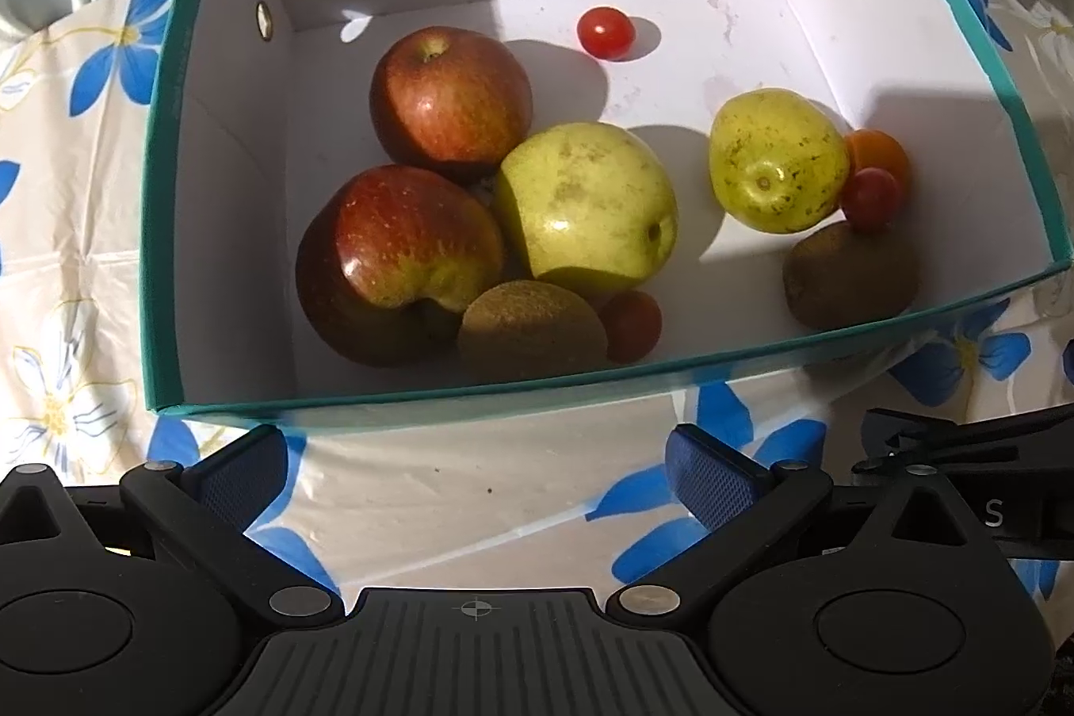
Width-wise, the smooth yellow-green pear comes in at 5.6 cm.
Seen from the camera, the fuzzy brown kiwi lies at a depth of 16.7 cm.
Of the smooth yellow-green pear and the teal box, the one in front from the camera's view is the teal box.
From the lens, the cherry tomato is about 21.0 cm away.
